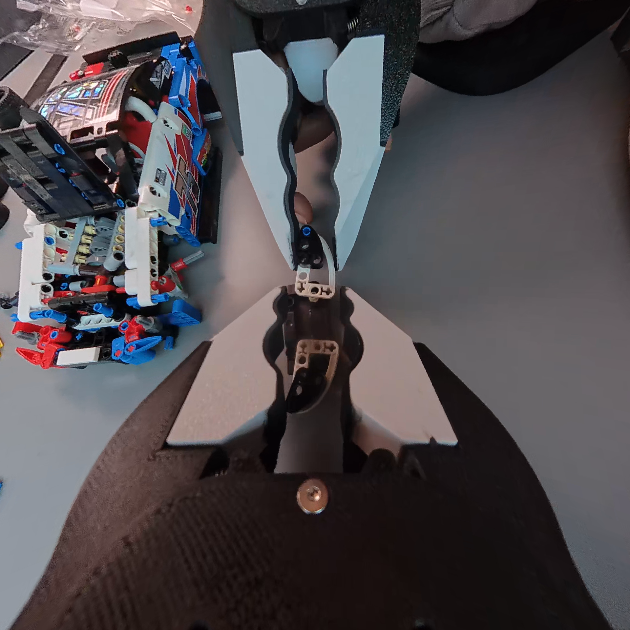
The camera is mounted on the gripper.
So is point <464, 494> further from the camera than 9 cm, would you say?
No

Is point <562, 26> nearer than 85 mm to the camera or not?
No

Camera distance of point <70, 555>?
4.5 cm

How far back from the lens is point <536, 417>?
13.0 cm

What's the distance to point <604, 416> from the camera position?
12.6 cm

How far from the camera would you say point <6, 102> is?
29.1 cm

